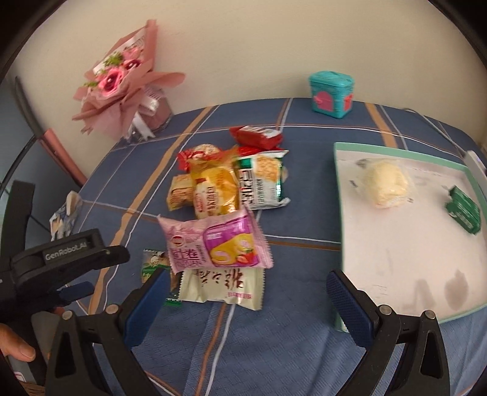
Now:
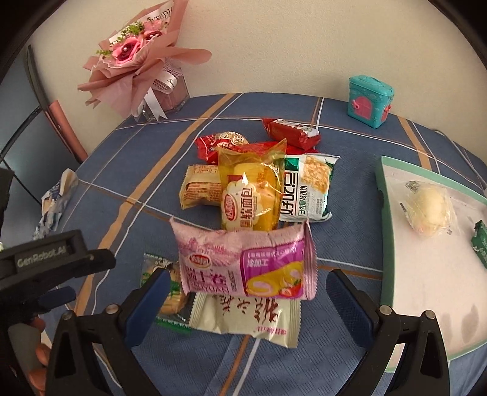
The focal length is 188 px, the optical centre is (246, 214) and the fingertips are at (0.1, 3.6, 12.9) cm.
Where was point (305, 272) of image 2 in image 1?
[256, 243]
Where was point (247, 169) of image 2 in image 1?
[209, 173]
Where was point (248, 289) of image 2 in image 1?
[213, 258]
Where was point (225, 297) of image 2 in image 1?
[203, 272]
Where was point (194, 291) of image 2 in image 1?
[180, 269]
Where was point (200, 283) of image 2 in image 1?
[181, 260]
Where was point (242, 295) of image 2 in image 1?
[212, 266]
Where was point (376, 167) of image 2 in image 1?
[333, 153]
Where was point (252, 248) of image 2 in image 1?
[211, 226]
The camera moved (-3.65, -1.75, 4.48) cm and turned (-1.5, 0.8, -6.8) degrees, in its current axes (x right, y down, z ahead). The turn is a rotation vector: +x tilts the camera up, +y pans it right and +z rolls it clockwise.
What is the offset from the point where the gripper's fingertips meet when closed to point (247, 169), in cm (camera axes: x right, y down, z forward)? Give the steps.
Same point in image 1: (209, 173)
Lens distortion: small
With the camera's turn undone = (209, 173) rotated by (1.5, -0.8, 6.8) degrees = (211, 163)
Disparity in x = 211 - 247 = -36 px
Pixels from centre = 211 - 246 = -35 px
Depth = (focal length * move right - pixels from centre * move ahead) / disparity = (188 * (-3.65) - (-35) * 4.48) / (-36) = (-686.2 - (-156.8)) / (-36) = -529.4 / (-36) = 14.7 cm
Right of the camera = (x - centre x) * depth / focal length = (247 - 246) * 14.7 / 188 = 0.1 cm
Down from the camera = (y - centre y) * depth / focal length = (169 - 214) * 14.7 / 188 = -3.5 cm
From the fingertips = (right, down, depth) - fingertips = (0.1, -3.5, 14.7) - (0.1, 3.6, 12.9) = (0.0, -7.1, 1.8) cm
Is that point where the fingertips would close? no
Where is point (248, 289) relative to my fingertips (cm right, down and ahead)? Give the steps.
Same point in image 1: (213, 258)
Lens distortion: small
With the camera's turn undone = (213, 258) rotated by (1.5, -0.8, 6.8) degrees = (206, 249)
Disparity in x = 206 - 248 = -42 px
Pixels from centre = 206 - 246 = -40 px
Depth = (focal length * move right - pixels from centre * move ahead) / disparity = (188 * (-3.65) - (-40) * 4.48) / (-42) = (-686.2 - (-179.2)) / (-42) = -507 / (-42) = 12.1 cm
Right of the camera: about 0.1 cm
Down from the camera: about 5.1 cm
From the fingertips = (right, down, depth) - fingertips = (0.1, 5.1, 12.1) - (0.1, 3.6, 12.9) = (0.0, 1.5, -0.8) cm
Is that point where the fingertips would close? maybe
